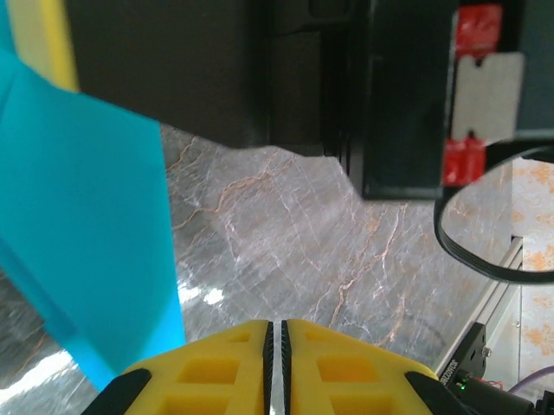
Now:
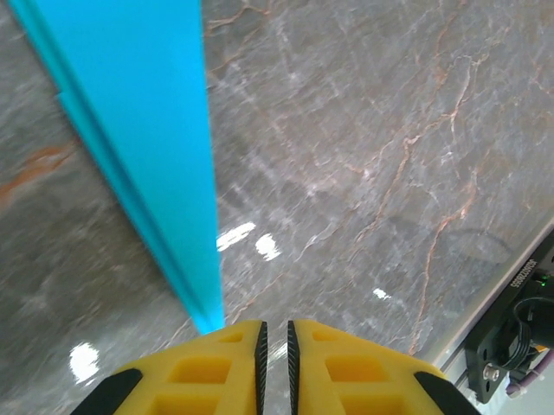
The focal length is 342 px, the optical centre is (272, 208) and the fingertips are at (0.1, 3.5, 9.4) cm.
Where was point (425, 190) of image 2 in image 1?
[358, 326]
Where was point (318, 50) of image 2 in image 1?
[263, 231]
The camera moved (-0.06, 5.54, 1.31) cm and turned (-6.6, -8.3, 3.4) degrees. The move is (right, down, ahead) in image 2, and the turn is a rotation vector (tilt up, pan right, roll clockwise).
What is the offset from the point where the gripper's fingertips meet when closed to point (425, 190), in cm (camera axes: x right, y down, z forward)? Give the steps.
In image 1: (358, 326)
Lens distortion: small
Corrected for the turn = (358, 326) rotated by (6.6, 8.3, -3.4) degrees = (415, 281)
Parallax in y = 281 - 190 = 91 px
Pixels from centre = 281 - 208 = 73 px
Depth = (focal length * move down - pixels from centre * move ahead) / parallax = (342 * 5.54 - 73 * 1.31) / 91 = (1894.68 - 95.63) / 91 = 1799.05 / 91 = 19.8 cm
Right of the camera = (x - centre x) * depth / focal length = (425 - 272) * 19.8 / 342 = 8.9 cm
Down from the camera = (y - centre y) * depth / focal length = (190 - 208) * 19.8 / 342 = -1.0 cm
Offset = (right, down, depth) - fingertips = (8.9, -1.0, 19.8) - (0.1, 3.5, 9.4) = (8.8, -4.5, 10.4) cm
Would closing now pinch that exact spot? no
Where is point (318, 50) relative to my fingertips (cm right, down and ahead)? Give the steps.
In image 1: (263, 231)
Lens distortion: small
Corrected for the turn = (263, 231) rotated by (6.6, 8.3, -3.4) degrees = (313, 191)
Parallax in y = 191 - 50 = 141 px
Pixels from centre = 191 - 208 = -17 px
Depth = (focal length * move down - pixels from centre * move ahead) / parallax = (342 * 5.54 - (-17) * 1.31) / 141 = (1894.68 - (-22.27)) / 141 = 1916.95 / 141 = 13.6 cm
Right of the camera = (x - centre x) * depth / focal length = (318 - 272) * 13.6 / 342 = 1.8 cm
Down from the camera = (y - centre y) * depth / focal length = (50 - 208) * 13.6 / 342 = -6.3 cm
Offset = (right, down, depth) - fingertips = (1.8, -6.3, 13.6) - (0.1, 3.5, 9.4) = (1.7, -9.8, 4.2) cm
Would closing now pinch that exact spot? no
